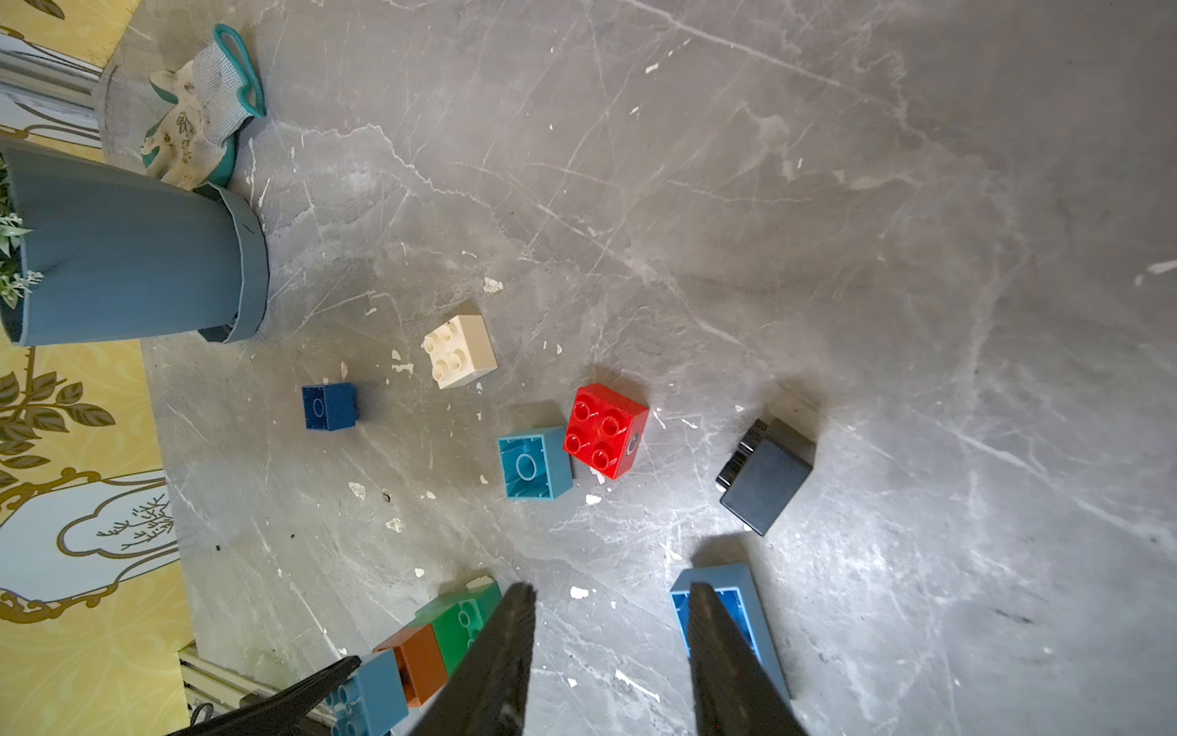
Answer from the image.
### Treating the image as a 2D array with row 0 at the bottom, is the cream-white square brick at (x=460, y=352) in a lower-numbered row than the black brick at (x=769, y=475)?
No

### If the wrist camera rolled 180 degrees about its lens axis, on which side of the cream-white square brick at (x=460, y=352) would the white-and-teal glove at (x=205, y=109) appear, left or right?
Right

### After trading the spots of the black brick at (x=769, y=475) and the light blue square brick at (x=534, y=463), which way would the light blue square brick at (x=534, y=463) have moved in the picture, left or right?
Right

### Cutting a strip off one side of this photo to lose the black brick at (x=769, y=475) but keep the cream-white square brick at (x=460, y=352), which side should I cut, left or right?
Right

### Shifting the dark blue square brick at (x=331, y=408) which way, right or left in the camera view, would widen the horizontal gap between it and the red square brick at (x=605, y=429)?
Left

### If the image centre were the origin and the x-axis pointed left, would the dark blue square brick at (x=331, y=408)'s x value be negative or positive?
Positive

